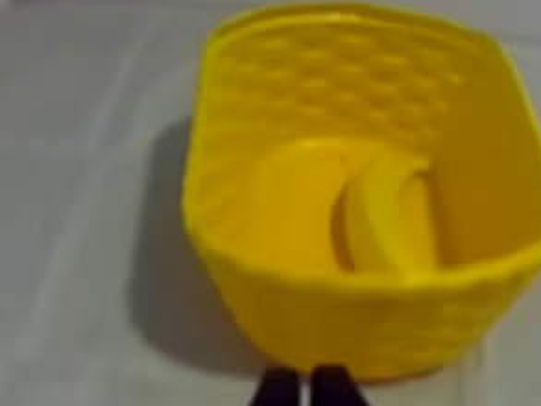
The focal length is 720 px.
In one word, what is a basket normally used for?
Storage
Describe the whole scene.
A bright yellow basket with a woven-look texture sits on a pale, cloth-like surface, with a yellow banana lying inside it. The tips of a dark gripper show at the bottom edge, and the picture is somewhat blurry.
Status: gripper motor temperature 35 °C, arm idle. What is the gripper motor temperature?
The gripper motor temperature is 35 °C.
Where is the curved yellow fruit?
Inside the yellow basket.
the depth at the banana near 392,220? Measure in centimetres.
48.2 cm
